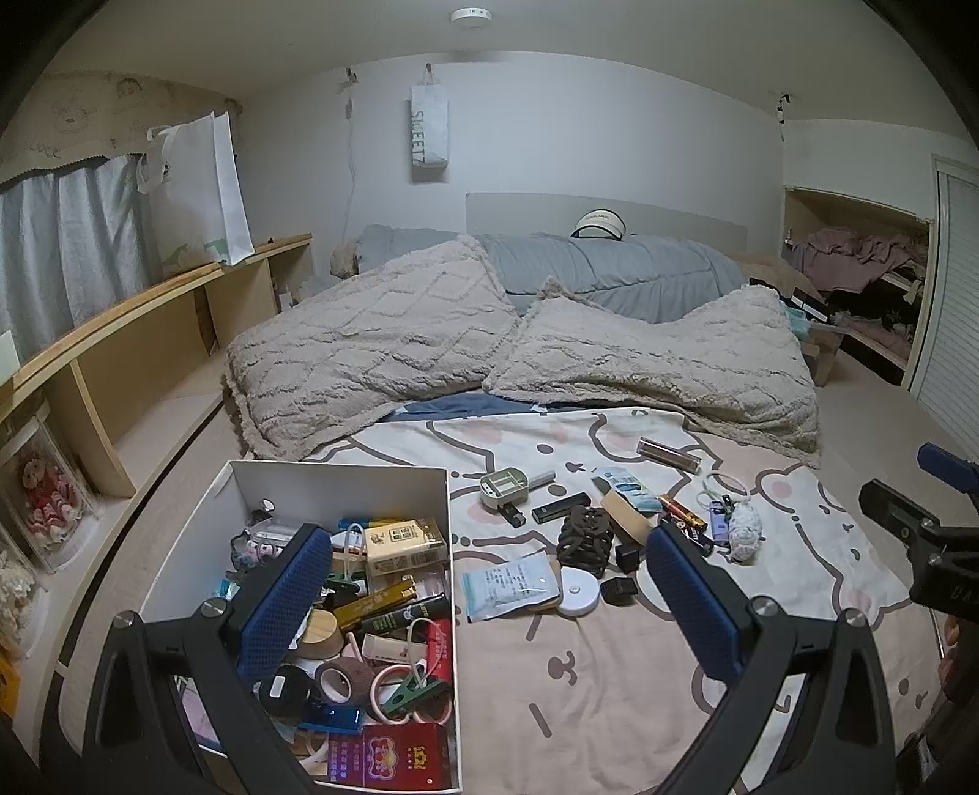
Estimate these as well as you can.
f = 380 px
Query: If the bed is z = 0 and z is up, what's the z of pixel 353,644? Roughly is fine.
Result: about 6 centimetres
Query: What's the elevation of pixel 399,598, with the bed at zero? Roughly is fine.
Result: about 7 centimetres
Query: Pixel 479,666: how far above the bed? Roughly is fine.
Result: about 0 centimetres
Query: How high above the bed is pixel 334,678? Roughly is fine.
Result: about 7 centimetres
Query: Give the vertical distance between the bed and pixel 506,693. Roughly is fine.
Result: about 0 centimetres
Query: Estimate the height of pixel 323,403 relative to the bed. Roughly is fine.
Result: about 8 centimetres
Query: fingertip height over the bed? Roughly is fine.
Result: about 25 centimetres
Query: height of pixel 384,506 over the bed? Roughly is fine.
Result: about 6 centimetres
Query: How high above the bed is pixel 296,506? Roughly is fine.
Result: about 6 centimetres
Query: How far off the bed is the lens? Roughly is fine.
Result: about 35 centimetres
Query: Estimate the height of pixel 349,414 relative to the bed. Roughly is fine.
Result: about 4 centimetres
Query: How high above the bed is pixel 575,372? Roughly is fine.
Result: about 6 centimetres
